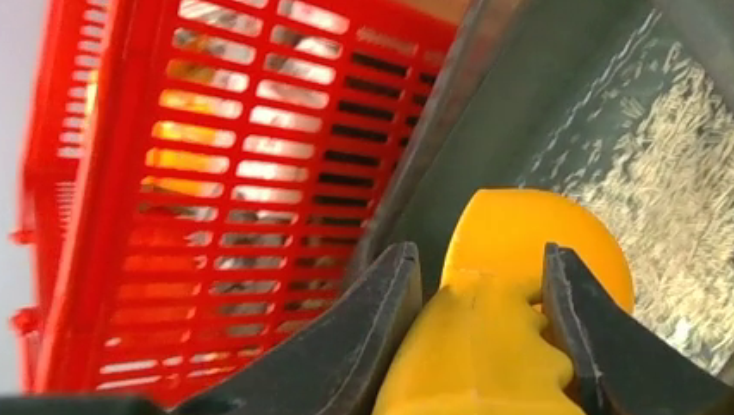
**Question:** Which is nearer to us in this shot, point 471,37 or point 571,412?
**Answer:** point 571,412

**Question:** Does the gap between the lens and point 347,90 exceed 84 cm? True or false?
**Answer:** false

**Question:** Distance of point 278,2 from the lens?
**Answer:** 40.3 cm

**Question:** Point 657,393 and point 471,37: distance?
**Answer:** 29.0 cm

**Question:** Point 276,9 closer than 60 cm to the lens? True or false?
**Answer:** true

**Question:** Point 657,393 — depth?
**Answer:** 7.5 cm

